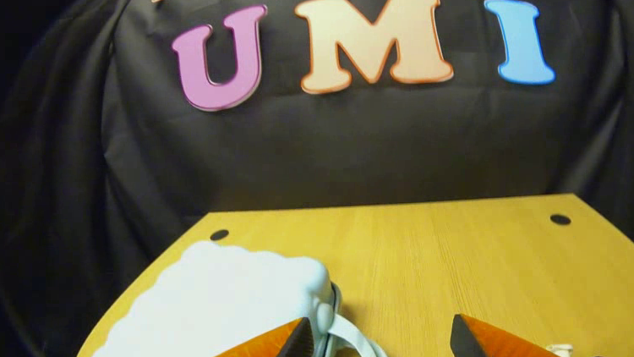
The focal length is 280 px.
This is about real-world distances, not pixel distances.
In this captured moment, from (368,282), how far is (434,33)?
0.60 meters

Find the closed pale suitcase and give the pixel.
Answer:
(215,312)

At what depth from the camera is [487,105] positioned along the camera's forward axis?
534 millimetres

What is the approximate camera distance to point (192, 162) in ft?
2.50

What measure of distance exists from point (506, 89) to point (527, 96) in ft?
0.20

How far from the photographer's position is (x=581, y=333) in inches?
5.99

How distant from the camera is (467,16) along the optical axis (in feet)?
1.49

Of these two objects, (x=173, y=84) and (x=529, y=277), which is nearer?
(x=529, y=277)

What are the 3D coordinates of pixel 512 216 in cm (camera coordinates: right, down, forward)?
(41.8, 8.7, 46.6)

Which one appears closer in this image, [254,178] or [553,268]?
[553,268]

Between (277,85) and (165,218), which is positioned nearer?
(277,85)

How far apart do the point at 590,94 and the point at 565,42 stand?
0.605ft

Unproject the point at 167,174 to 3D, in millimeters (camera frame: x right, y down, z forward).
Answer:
(-500, -28, 802)

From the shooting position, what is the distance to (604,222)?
327 mm

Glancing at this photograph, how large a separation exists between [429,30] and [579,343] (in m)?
0.71

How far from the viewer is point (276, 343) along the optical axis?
107 millimetres

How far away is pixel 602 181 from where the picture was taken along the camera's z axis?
41.7cm

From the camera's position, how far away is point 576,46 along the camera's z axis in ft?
1.27
